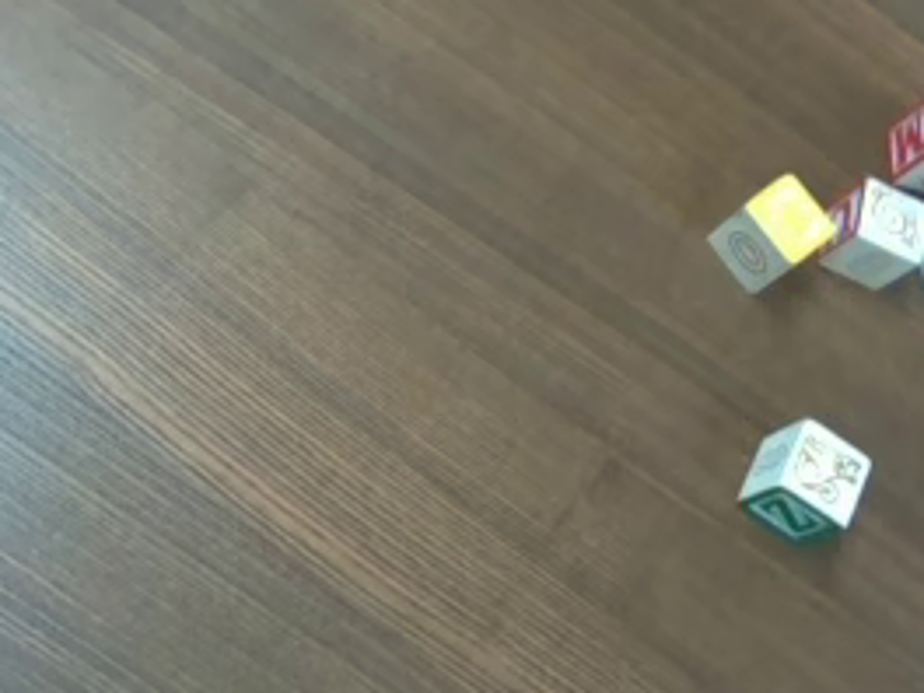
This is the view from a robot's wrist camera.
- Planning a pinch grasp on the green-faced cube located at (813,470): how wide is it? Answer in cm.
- Close to 3.6 centimeters.
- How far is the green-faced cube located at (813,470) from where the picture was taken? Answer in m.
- The green-faced cube located at (813,470) sits about 0.405 meters away.
